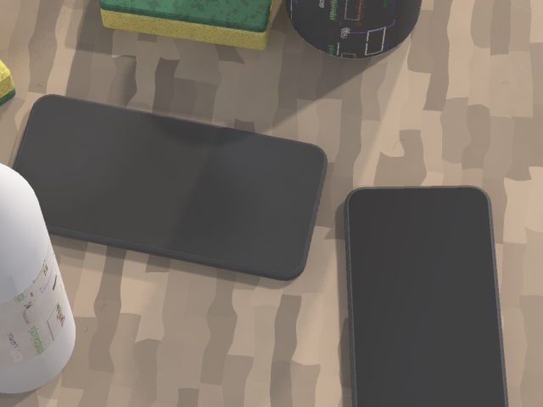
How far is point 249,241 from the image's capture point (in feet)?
2.651

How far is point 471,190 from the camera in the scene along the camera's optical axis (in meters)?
0.821

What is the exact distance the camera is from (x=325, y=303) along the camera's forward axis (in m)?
0.803

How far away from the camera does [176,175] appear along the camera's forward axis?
823 mm

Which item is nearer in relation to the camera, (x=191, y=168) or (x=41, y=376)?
(x=41, y=376)

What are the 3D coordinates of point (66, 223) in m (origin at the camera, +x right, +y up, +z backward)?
(-0.104, -0.010, -0.812)

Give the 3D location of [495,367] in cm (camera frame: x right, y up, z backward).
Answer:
(11.0, -8.0, -78.0)

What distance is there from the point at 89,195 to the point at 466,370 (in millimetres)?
211

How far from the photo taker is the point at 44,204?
2.677 ft

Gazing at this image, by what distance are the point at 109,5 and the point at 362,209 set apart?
0.572 feet

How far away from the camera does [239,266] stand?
0.803 m

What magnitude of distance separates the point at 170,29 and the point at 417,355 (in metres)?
0.223

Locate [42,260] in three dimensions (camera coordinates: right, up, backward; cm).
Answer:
(-9.8, -2.5, -68.5)

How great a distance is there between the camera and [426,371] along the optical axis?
779 mm

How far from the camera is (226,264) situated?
2.637 ft

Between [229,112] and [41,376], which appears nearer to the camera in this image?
[41,376]

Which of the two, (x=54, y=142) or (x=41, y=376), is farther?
(x=54, y=142)

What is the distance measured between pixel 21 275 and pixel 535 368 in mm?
269

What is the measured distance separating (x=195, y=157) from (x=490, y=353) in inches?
7.16

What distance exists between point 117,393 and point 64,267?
0.239 feet

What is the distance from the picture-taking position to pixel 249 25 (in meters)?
0.842
